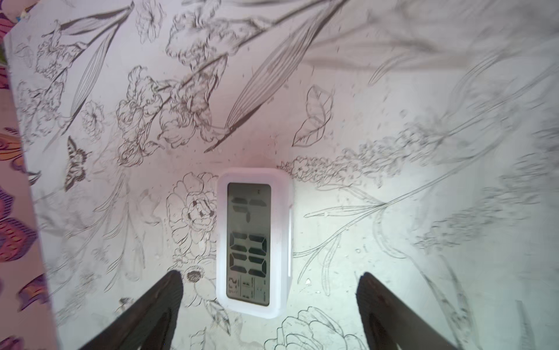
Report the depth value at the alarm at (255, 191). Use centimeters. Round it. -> Its depth is about 19 centimeters.
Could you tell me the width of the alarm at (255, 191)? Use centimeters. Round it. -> Probably around 8 centimeters.
